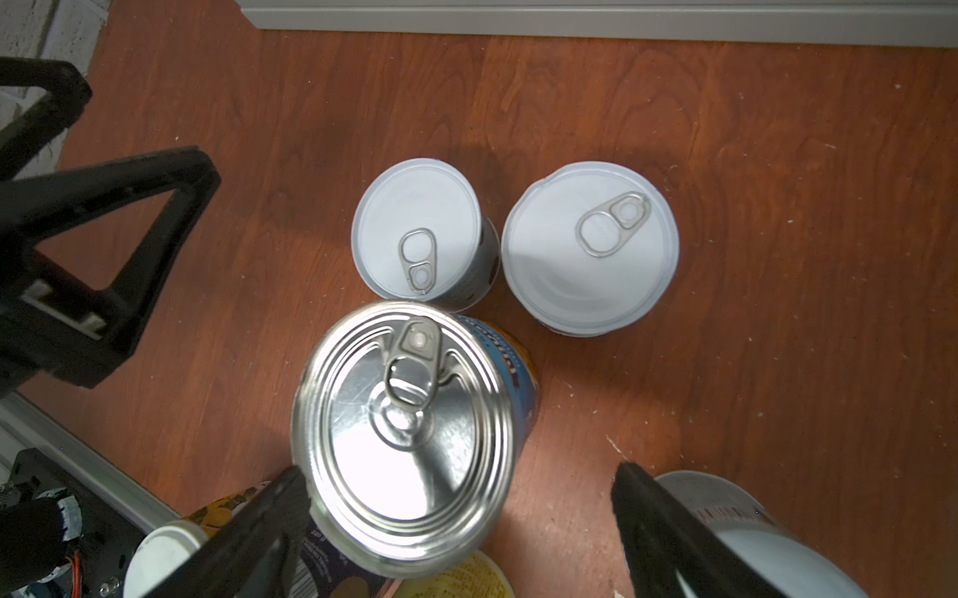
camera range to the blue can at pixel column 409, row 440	11.6 cm
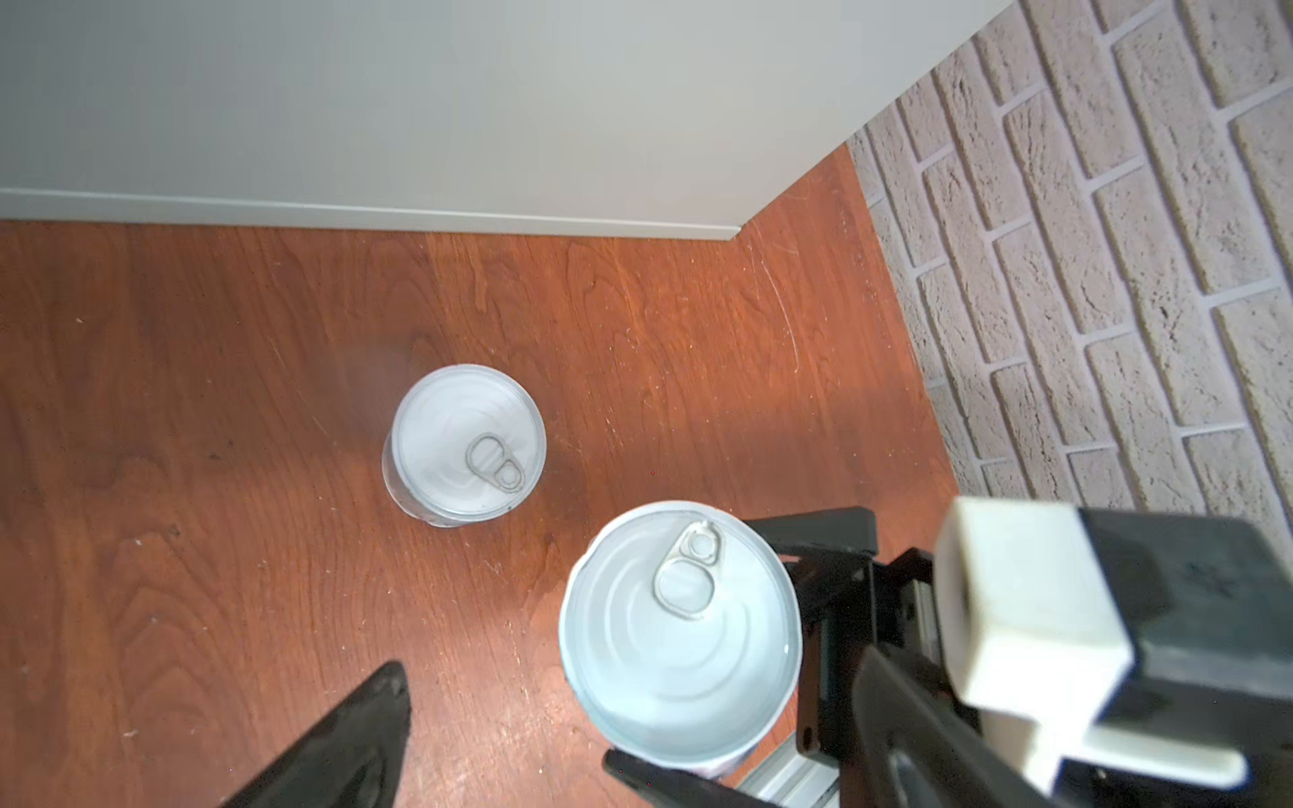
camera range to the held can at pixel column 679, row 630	14.3 cm
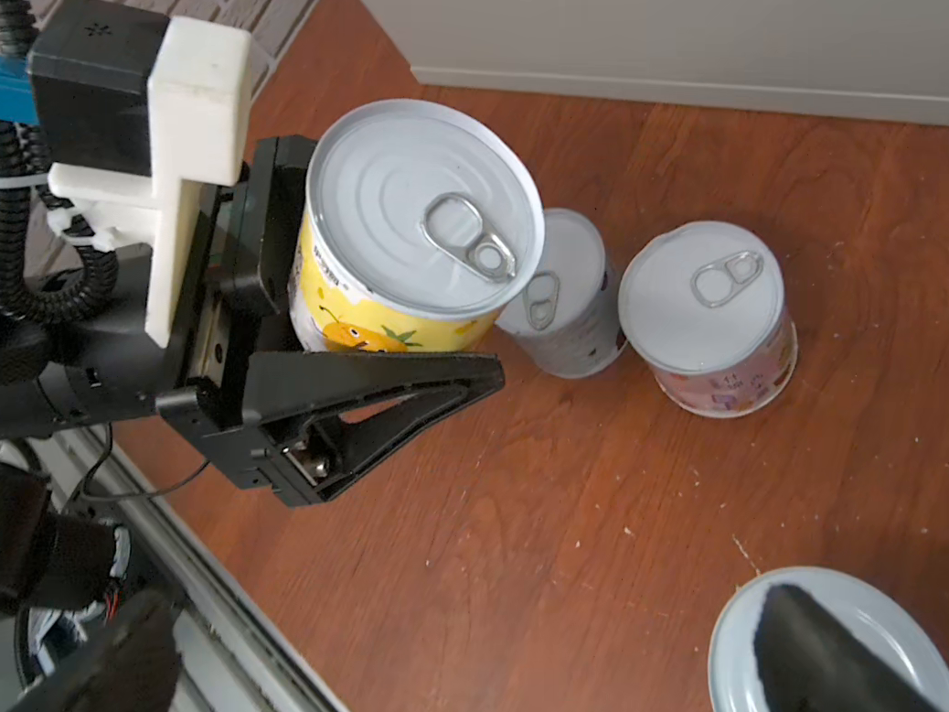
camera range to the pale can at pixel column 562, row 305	33.1 cm
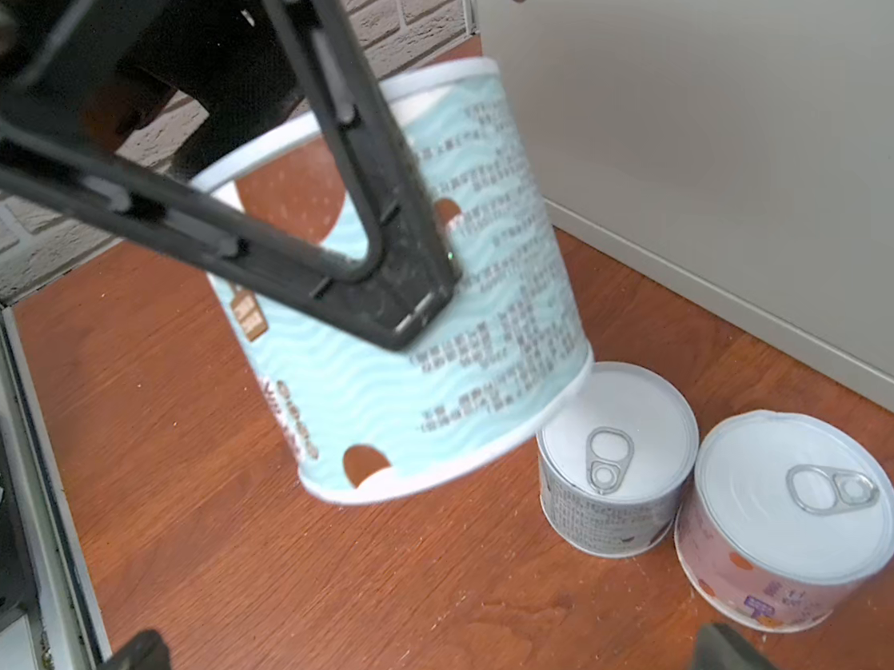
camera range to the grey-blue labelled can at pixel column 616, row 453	25.5 cm
